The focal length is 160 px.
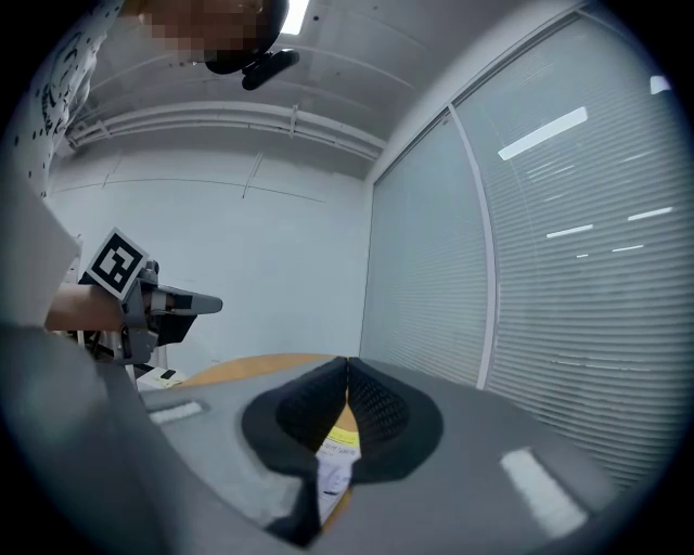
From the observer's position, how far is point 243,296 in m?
1.37

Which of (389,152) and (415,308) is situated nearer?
(415,308)

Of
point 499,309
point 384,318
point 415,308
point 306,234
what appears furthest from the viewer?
point 306,234

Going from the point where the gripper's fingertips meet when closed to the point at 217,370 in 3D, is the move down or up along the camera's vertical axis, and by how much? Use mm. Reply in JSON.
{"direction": "down", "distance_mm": 324}

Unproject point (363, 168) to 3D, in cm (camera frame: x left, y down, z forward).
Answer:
(-20.6, -148.4, 199.2)

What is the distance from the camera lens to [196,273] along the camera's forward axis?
1.24 metres

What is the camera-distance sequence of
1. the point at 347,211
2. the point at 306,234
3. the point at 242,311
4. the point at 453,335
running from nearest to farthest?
the point at 453,335, the point at 242,311, the point at 306,234, the point at 347,211

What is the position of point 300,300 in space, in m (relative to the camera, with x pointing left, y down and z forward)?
(0.457, 0.225, 1.525)

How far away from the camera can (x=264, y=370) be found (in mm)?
615

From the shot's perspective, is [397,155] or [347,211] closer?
[397,155]

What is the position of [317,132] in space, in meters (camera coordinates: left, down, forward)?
(0.330, -1.518, 1.375)

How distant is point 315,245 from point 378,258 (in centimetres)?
67.6

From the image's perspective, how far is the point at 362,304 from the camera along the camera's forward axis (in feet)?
4.97

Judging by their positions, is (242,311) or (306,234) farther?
(306,234)

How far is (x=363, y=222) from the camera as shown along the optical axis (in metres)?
1.75

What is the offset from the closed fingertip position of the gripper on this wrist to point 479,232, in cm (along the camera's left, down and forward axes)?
(-57.9, -24.9, 48.5)

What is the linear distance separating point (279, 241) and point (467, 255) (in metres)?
1.54

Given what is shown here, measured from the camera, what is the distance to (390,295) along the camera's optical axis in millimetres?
1159

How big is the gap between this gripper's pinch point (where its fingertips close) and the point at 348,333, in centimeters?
148.9

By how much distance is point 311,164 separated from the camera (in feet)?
5.79

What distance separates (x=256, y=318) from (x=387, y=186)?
1739 millimetres

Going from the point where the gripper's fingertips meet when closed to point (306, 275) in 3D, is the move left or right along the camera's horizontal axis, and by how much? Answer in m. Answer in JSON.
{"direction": "left", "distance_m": 0.407}

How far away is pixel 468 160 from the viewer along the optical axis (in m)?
0.63

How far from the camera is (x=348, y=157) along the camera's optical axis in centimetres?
195.7

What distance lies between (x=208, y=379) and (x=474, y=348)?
1023 mm

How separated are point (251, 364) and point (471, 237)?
3.805ft

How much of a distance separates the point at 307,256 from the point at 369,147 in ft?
4.66
